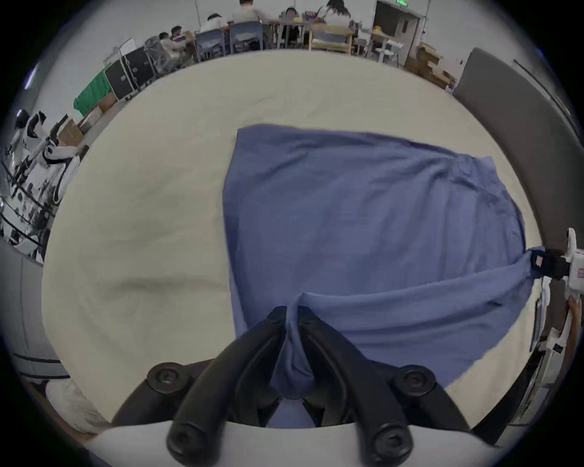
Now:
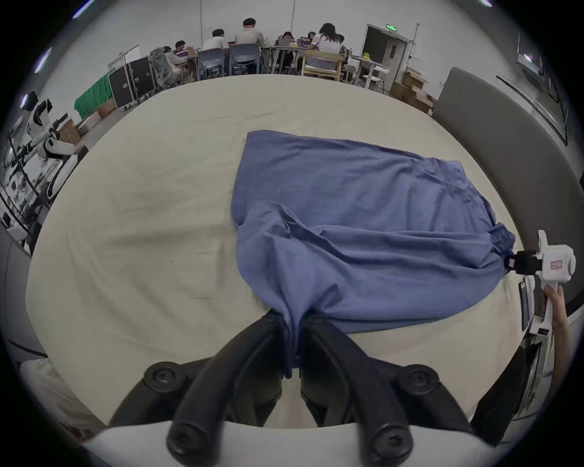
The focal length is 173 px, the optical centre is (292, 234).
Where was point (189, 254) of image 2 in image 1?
[175, 307]
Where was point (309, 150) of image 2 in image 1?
[319, 149]
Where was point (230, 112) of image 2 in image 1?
[222, 102]
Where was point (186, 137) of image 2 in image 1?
[171, 140]
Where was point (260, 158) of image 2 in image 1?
[254, 167]
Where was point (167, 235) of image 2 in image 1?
[150, 280]
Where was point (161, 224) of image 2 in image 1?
[144, 265]
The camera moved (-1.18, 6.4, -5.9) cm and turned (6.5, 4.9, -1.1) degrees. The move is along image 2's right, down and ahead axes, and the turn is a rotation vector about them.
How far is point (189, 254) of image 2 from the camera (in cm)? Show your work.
Same point in image 1: (175, 307)
Lens distortion: too large to triangulate
Depth ≈ 18.0 cm
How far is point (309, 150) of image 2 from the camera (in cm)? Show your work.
Same point in image 1: (319, 149)
Lens distortion: too large to triangulate
Depth ≈ 29.3 cm
